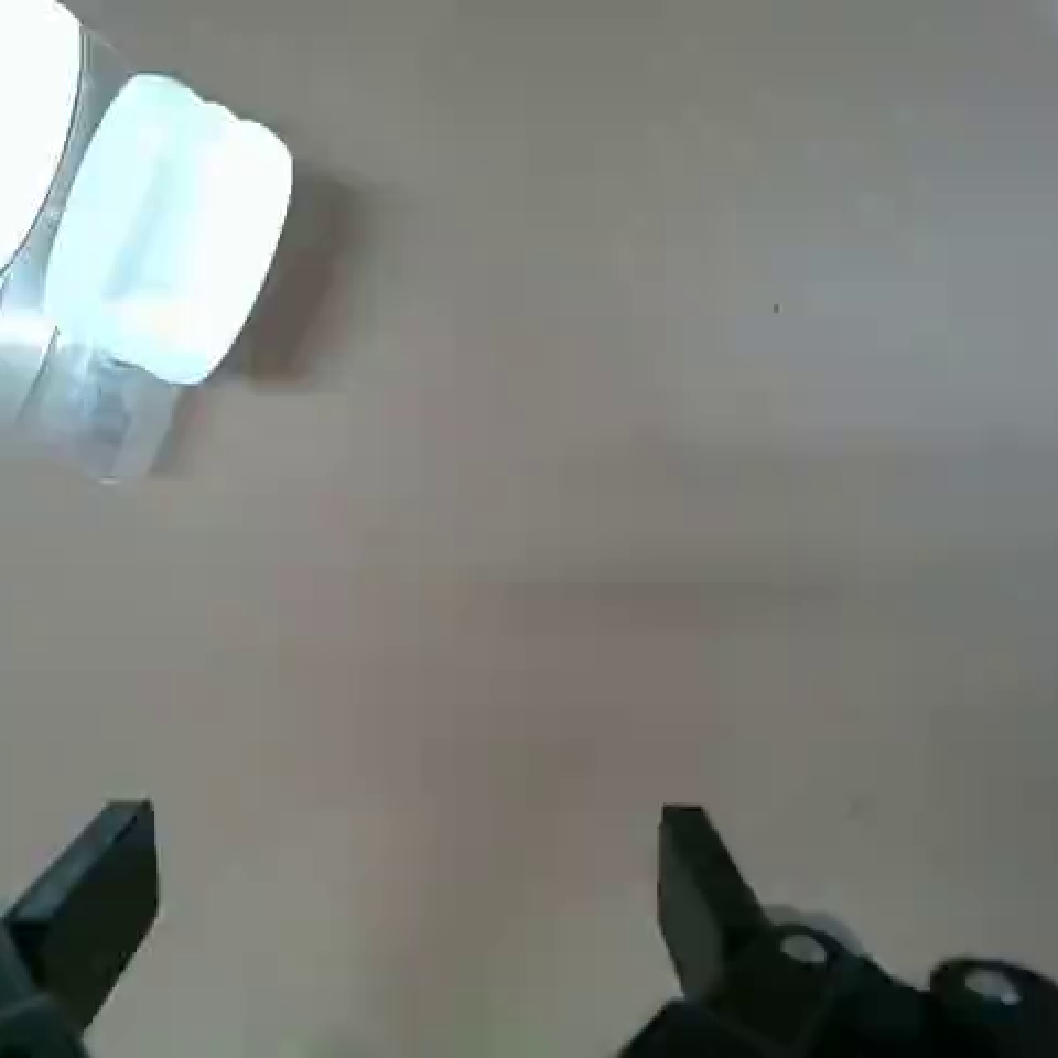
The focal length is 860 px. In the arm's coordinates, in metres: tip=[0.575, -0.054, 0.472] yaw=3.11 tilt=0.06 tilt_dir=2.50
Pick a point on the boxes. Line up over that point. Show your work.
Boxes: at (170, 221)
Where the gripper would land: (427, 509)
Error right in the image ≈ -0.142 m
Error up in the image ≈ 0.179 m
Image right, in the arm's axes = (cos(yaw), sin(yaw)) = (cos(3.11), sin(3.11)) = (-1.000, 0.032)
Image up, in the arm's axes = (-sin(yaw), cos(yaw)) = (-0.032, -1.000)
Move = error right × image right + error up × image up = -0.142 × (-1.000, 0.032) + 0.179 × (-0.032, -1.000) = (0.136, -0.184) m
New position = tip + move = (0.575, -0.054) + (0.136, -0.184) = (0.711, -0.238) m
Length of the move = √(0.136² + (-0.184)²) = 0.229 m
Lined up before the move (within 0.02 m)? 0.229 ≥ 0.02, so no
